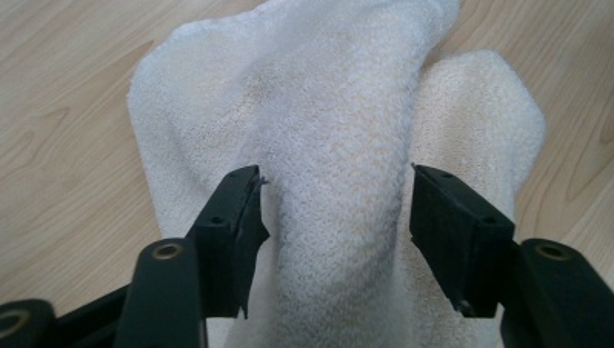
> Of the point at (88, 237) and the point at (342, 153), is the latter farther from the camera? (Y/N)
N.
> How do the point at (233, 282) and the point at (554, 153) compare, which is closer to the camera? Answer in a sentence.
In the comparison between the point at (233, 282) and the point at (554, 153), the closer to the camera is the point at (233, 282).
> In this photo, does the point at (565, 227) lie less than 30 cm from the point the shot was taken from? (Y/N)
Y.
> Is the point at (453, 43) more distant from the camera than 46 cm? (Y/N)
N.
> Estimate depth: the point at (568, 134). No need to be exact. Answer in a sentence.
In camera coordinates, the point at (568, 134) has a depth of 21 cm.
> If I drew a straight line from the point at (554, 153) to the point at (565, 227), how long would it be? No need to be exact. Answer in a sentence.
Taking depth into account, the point at (554, 153) and the point at (565, 227) are 5 cm apart.
